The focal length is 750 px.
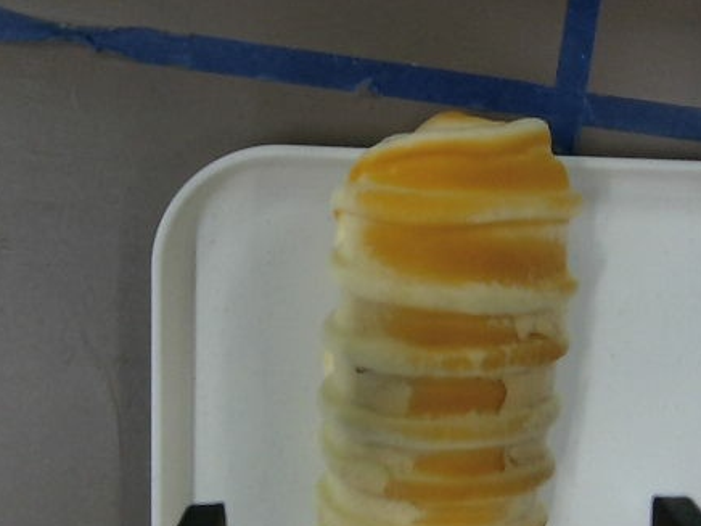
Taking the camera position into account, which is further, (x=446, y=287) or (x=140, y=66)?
(x=140, y=66)

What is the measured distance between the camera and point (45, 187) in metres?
0.215

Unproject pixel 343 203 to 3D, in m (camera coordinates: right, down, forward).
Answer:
(-0.002, -0.015, 0.187)

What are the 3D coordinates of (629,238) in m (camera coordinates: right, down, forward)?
(0.086, -0.007, 0.227)

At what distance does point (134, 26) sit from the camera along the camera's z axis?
210mm

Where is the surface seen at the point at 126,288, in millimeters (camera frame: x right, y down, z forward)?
(-65, 7, 220)

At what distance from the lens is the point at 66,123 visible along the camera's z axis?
0.213 m

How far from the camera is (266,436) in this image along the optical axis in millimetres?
227

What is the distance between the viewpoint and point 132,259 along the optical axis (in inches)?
8.64

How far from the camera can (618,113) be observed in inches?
8.77

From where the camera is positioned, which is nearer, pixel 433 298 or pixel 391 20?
pixel 433 298

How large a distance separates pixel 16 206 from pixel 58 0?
5.8 cm

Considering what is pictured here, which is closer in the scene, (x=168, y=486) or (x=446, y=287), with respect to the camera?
(x=446, y=287)

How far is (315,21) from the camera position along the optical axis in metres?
0.213

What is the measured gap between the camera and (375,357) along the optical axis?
185 millimetres

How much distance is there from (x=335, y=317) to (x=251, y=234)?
4.1 cm

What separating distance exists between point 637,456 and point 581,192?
0.286 ft

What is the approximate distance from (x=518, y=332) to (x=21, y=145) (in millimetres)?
146

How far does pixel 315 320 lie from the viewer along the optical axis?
22.4cm

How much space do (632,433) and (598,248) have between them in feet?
0.200

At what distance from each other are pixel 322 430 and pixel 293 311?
3.8 centimetres
